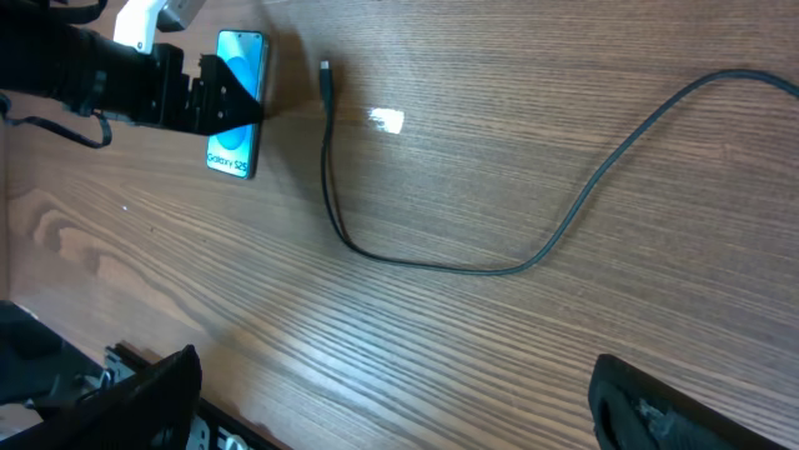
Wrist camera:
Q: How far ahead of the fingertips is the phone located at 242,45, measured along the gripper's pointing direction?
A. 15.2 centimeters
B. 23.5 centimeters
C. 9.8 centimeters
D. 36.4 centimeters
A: D.
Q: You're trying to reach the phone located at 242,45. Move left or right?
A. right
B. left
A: B.
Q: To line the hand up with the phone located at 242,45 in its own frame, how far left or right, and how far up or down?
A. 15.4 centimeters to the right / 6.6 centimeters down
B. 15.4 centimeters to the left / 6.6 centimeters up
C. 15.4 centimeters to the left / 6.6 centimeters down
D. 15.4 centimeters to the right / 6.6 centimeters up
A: B.
